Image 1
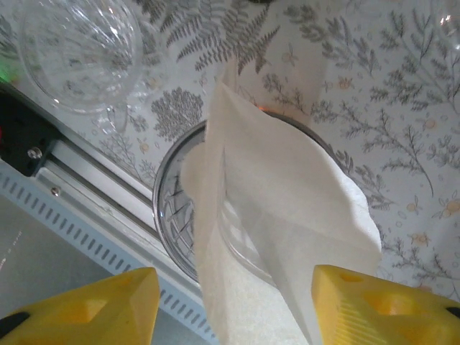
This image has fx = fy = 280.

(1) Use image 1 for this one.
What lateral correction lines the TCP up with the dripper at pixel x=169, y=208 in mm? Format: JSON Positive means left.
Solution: {"left_mm": 37}
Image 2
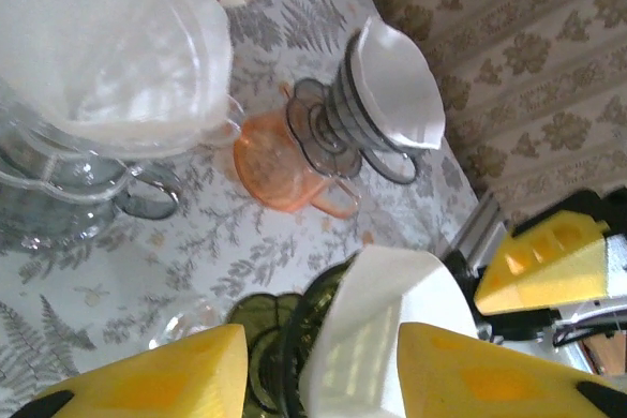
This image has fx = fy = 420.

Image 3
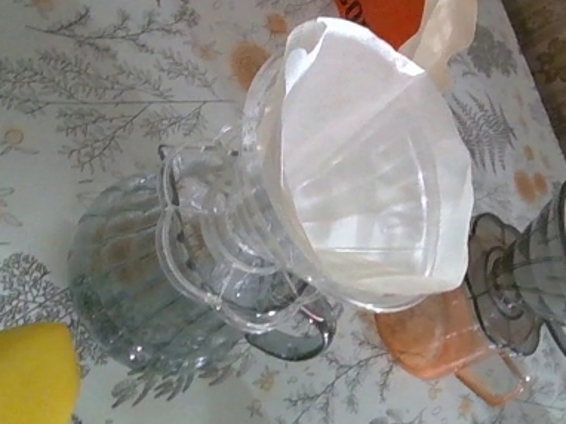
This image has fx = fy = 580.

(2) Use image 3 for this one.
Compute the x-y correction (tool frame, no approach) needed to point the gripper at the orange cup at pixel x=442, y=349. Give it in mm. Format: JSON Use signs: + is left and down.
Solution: {"left_mm": -61, "down_mm": 234}
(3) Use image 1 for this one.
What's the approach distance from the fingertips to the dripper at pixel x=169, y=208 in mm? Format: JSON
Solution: {"value_mm": 69}
